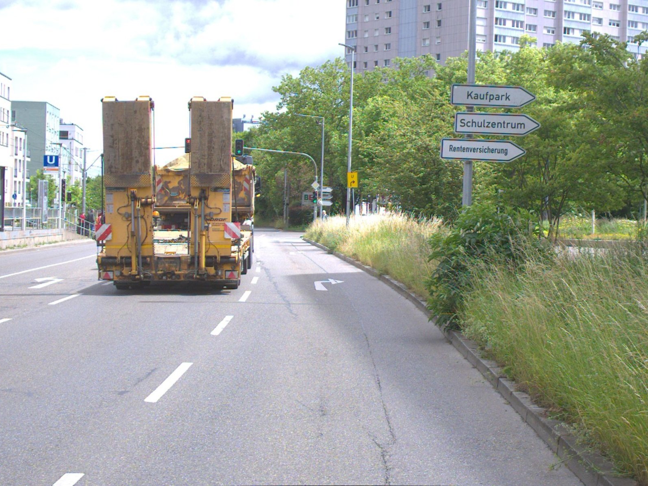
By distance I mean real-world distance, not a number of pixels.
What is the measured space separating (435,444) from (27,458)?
271 centimetres

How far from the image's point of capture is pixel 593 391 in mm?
8383

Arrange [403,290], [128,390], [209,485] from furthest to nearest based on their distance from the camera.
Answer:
[403,290]
[128,390]
[209,485]

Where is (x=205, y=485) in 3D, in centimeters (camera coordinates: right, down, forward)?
(-68, 138, 797)

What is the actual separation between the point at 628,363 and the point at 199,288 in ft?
64.0

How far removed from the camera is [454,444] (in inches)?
369

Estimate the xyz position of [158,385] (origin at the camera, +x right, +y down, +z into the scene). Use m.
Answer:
(-1.48, 1.27, 12.45)

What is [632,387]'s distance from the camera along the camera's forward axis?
7.61 m

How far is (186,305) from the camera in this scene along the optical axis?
871 inches

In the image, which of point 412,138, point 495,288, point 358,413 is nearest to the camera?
point 358,413

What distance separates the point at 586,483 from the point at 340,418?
2918 millimetres

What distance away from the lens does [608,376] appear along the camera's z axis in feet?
25.6

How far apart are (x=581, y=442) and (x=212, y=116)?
53.5 ft

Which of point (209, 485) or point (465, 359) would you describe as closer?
point (209, 485)

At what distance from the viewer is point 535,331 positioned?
11.5 meters

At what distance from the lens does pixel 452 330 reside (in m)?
17.9

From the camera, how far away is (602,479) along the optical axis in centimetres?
751

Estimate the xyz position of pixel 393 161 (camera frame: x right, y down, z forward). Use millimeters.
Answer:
(3324, -3885, 66708)

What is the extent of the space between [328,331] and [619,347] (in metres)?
9.13

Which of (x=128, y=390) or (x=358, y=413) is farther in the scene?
(x=128, y=390)

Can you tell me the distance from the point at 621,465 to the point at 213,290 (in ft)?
60.2

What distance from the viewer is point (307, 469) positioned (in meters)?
8.47

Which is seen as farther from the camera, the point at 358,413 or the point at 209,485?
the point at 358,413
